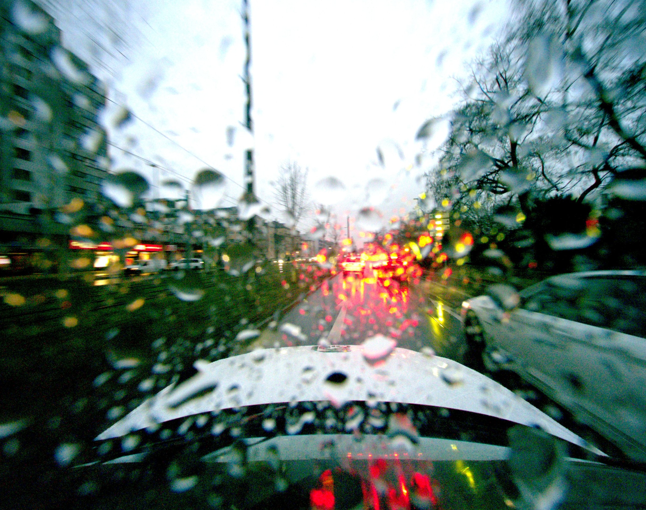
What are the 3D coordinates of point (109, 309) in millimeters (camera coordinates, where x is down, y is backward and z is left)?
(1571, -6923, 6256)

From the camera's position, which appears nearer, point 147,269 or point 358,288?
point 358,288

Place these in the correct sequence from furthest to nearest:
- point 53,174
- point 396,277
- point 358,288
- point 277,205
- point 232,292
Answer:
point 358,288, point 396,277, point 277,205, point 232,292, point 53,174

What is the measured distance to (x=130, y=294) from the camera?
9700 millimetres

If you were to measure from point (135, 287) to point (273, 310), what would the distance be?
10.6m

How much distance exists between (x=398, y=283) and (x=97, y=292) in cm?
1541

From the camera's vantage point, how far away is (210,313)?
6.06 meters

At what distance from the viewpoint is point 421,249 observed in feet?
77.0

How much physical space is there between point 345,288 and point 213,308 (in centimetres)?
1312

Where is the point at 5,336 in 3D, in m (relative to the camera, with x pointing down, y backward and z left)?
(1.56, -4.58, 6.11)

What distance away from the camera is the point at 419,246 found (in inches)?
926

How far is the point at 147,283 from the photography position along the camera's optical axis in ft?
50.8

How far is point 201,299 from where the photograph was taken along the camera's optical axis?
8.48 meters

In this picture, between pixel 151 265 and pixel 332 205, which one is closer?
pixel 332 205

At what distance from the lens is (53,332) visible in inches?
193

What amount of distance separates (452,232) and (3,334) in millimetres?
25503

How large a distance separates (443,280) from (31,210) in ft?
160

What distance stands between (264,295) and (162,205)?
19.1 m

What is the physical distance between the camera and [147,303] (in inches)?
305

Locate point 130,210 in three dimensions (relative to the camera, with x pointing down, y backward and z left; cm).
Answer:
(-392, -2221, 1809)

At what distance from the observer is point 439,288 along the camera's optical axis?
6.86 m

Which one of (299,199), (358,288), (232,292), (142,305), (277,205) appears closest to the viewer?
(142,305)
